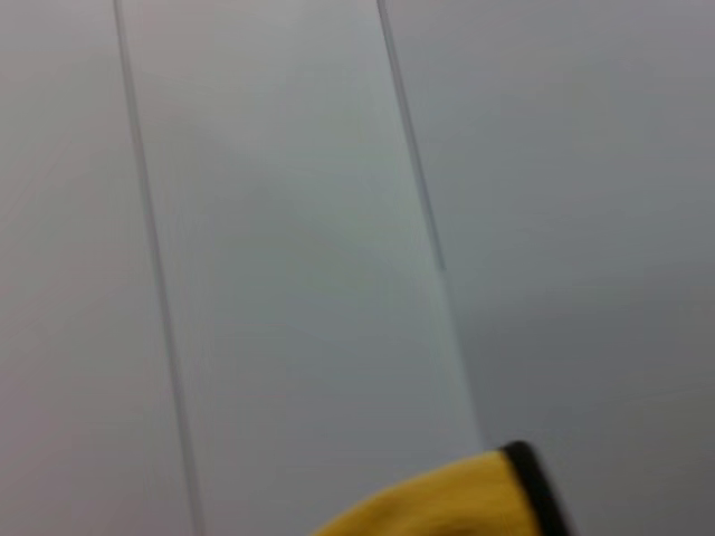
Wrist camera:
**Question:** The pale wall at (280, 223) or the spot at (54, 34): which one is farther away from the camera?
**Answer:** The pale wall at (280, 223)

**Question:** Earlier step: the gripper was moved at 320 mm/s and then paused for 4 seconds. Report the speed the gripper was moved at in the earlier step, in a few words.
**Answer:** 320 mm/s

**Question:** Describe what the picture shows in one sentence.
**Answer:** A plain pale grey surface with long thin lines running down it fills the view, and a blurry yellow item with a black edge pokes in at the bottom.

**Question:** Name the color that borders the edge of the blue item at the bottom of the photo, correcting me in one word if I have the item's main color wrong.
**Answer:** Yellow

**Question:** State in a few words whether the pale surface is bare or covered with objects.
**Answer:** Mostly bare

